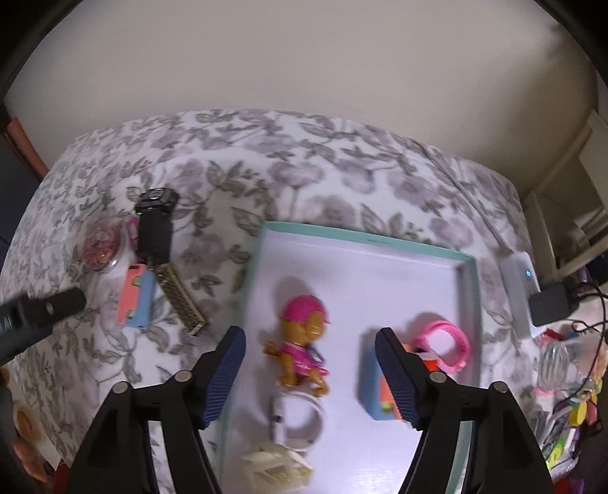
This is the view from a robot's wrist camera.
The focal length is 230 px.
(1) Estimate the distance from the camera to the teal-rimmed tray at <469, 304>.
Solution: 20.8 cm
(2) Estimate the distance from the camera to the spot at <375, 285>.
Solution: 22.7 cm
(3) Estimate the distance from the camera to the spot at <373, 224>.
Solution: 25.8 cm
